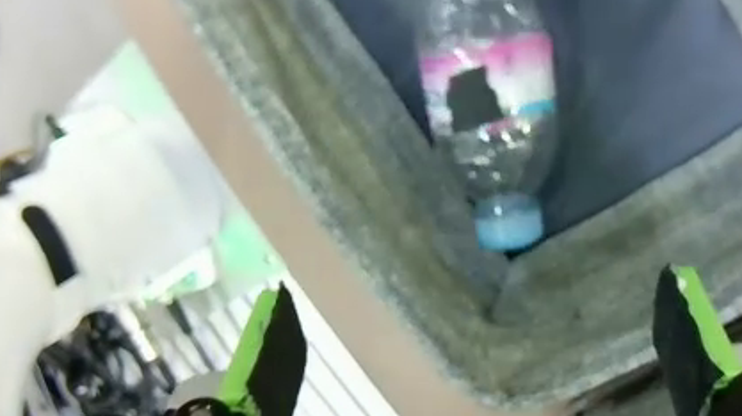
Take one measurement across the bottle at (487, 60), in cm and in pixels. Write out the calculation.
Physical span ≈ 5.7 cm
Endpoints: (421, 70), (552, 52)
Span in pixels = √((552 - 421)² + (70 - 52)²) = 132 px
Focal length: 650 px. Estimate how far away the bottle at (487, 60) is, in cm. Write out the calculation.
Distance from the camera = focal length × physical span / span in pixels = 650 × 5.7 / 132 = 28.1 cm
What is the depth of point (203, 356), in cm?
57.2
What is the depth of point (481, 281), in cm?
33.8
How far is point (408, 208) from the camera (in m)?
0.34
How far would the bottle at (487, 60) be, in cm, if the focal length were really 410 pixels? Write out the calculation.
Distance from the camera = focal length × physical span / span in pixels = 410 × 5.7 / 132 = 17.7 cm
